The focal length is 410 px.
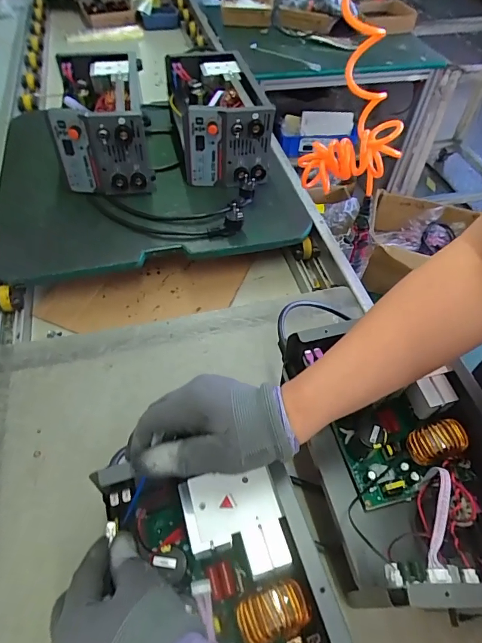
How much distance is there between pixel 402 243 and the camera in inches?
66.78

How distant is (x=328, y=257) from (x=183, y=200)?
0.314 meters

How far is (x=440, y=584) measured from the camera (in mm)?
315

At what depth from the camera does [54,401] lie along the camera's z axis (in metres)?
0.558

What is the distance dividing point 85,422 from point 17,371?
0.139 metres

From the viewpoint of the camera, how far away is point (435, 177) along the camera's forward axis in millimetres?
2361

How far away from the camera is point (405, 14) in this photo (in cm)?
158.4

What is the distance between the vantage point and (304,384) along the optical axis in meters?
0.335

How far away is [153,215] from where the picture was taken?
0.777 m

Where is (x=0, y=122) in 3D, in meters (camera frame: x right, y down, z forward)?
(-0.584, -0.482, 0.989)

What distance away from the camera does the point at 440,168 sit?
7.837 ft

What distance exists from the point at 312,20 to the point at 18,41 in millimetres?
1000

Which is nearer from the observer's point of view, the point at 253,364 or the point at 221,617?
the point at 221,617

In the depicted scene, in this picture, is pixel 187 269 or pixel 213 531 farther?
pixel 187 269

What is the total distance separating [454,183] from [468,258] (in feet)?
8.033

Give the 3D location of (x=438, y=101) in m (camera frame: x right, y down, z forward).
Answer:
(0.751, -0.835, 1.549)

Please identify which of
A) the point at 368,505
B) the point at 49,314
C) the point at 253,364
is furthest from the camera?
the point at 49,314

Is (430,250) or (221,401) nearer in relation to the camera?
(221,401)

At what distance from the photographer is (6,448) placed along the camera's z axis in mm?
528

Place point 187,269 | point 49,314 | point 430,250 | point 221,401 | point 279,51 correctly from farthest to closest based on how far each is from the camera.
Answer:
point 430,250 > point 279,51 > point 187,269 > point 49,314 > point 221,401

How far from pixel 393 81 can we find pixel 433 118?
308mm

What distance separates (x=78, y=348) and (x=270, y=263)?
0.402 meters

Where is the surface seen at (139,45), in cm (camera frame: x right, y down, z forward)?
(-36.7, -100.0, 147.7)
